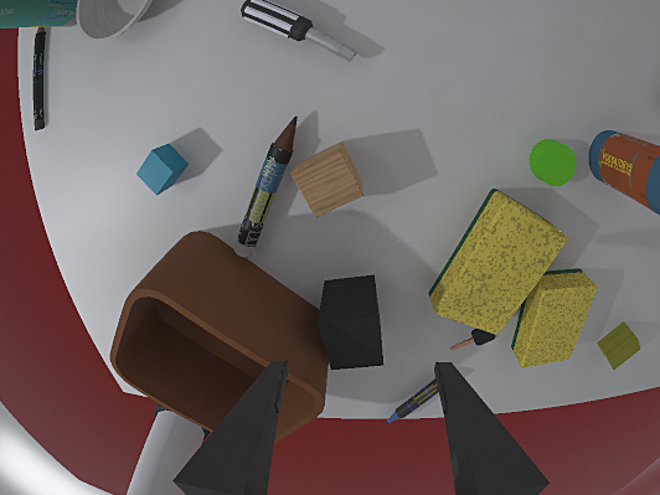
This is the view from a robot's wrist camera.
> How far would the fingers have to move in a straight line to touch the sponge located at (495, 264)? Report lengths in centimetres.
14.5 centimetres away.
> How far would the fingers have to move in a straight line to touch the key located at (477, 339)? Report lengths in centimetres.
20.4 centimetres away.
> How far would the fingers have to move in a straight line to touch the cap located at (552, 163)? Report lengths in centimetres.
20.1 centimetres away.
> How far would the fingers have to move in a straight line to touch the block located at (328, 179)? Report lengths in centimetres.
11.7 centimetres away.
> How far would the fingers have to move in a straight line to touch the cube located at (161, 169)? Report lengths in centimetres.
19.7 centimetres away.
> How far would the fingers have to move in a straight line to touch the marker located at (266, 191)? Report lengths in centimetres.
14.3 centimetres away.
